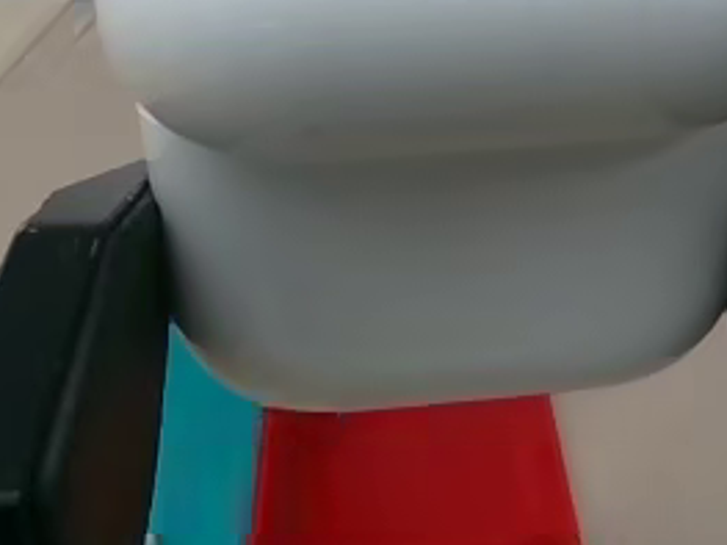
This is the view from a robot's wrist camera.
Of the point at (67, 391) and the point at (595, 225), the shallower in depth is the point at (67, 391).
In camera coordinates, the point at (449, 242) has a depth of 3.5 inches.
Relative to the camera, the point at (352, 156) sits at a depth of 3.0 inches.
